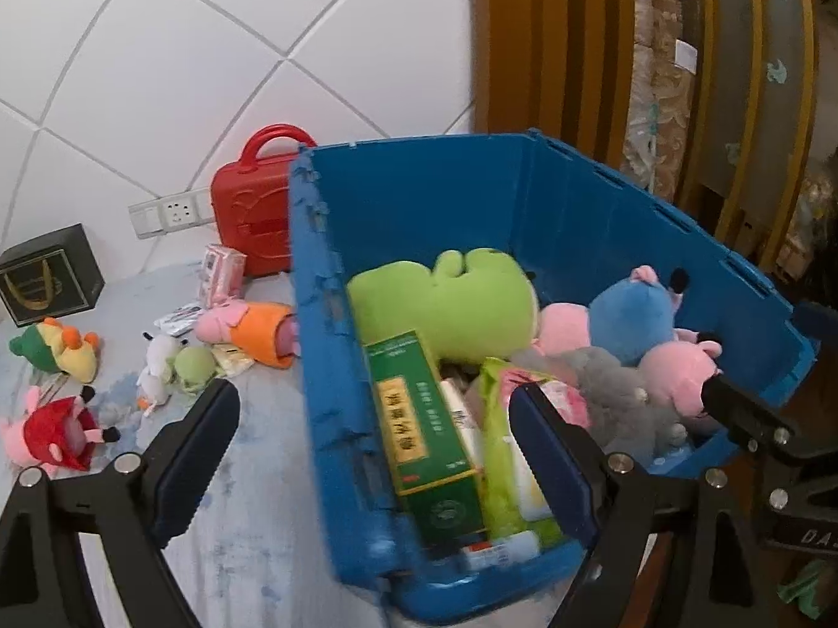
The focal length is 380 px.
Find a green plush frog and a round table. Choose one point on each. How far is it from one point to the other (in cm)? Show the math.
Green plush frog: at (454, 296), depth ≈ 37.8 cm
Round table: at (262, 555), depth ≈ 33.5 cm
Offset across the image ≈ 36.2 cm
Depth offset = 37.8 − 33.5 = 4.3 cm
Total distance = √(offset across the image² + depth offset²) = √(36.2² + 4.3²) = 36.5 cm
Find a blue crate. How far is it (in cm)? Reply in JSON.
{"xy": [423, 209], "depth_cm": 63.3}
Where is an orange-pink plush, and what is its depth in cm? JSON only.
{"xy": [250, 330], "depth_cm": 54.5}
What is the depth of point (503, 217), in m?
0.67
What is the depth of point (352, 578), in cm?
10.7
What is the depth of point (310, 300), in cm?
25.1
